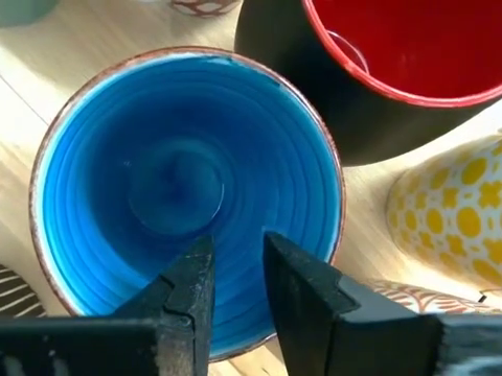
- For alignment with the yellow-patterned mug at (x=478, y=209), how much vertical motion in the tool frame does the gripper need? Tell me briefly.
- 4 mm up in the tool frame.
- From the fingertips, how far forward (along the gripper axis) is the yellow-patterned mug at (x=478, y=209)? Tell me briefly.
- Approximately 20 mm.
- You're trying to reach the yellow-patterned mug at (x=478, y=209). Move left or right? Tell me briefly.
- Right, judging by the image.
